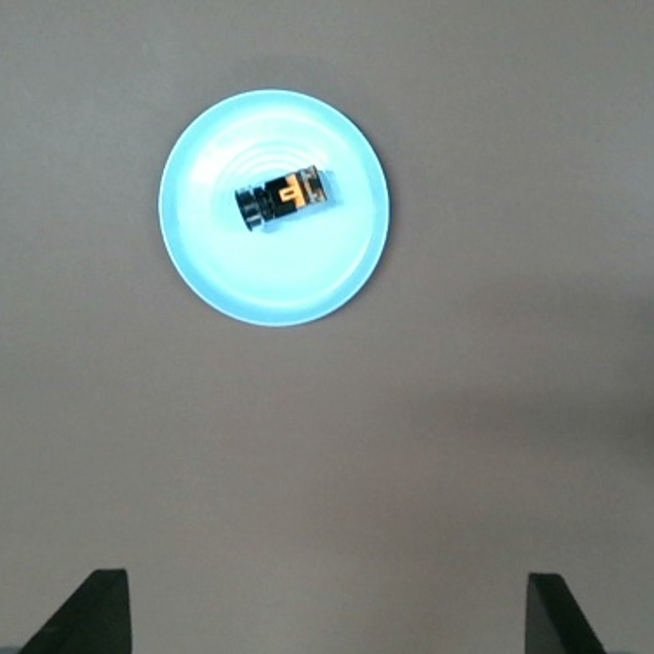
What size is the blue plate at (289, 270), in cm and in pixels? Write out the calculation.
Real span ≈ 18.5 cm
Opposite edges: (191, 125), (357, 291)
Apparent span = √((357 − 191)² + (291 − 125)²) = 235 px
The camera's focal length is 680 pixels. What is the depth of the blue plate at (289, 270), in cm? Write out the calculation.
Distance from the camera = focal length × real span ÷ apparent span = 680 × 18.5 ÷ 235 = 53.5 cm
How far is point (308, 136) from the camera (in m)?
0.534
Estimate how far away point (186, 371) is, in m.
0.586
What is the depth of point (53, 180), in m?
0.556
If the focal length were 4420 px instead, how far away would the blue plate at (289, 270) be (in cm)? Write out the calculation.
Distance from the camera = focal length × real span ÷ apparent span = 4420 × 18.5 ÷ 235 = 348.0 cm
